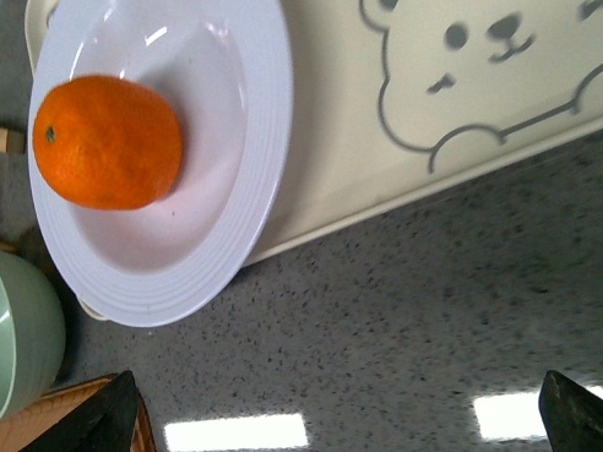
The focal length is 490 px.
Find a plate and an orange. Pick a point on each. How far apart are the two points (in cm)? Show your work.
Plate: at (201, 38), depth: about 27.8 cm
Orange: at (108, 142), depth: about 24.1 cm
Gap across the image: about 8.0 cm
Depth gap = 27.8 - 24.1 = 3.7 cm
Straight-line distance = sqrt(gap across the image^2 + depth gap^2) = sqrt(8.0^2 + 3.7^2) = 8.8 cm
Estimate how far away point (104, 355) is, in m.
0.358
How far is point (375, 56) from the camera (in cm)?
21.6
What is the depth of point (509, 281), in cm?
19.0
